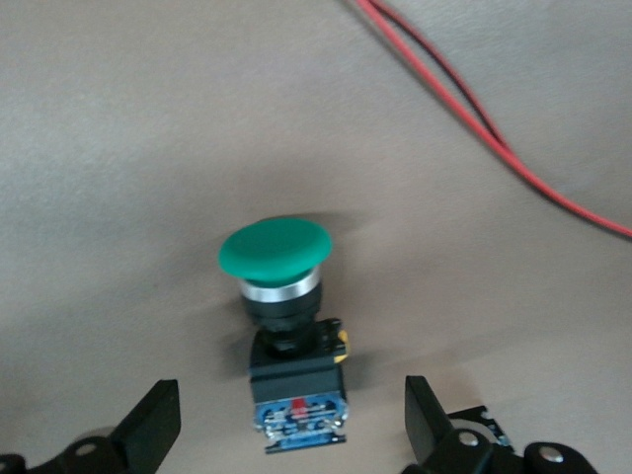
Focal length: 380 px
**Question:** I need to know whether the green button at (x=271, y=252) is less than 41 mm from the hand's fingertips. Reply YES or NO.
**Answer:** NO.

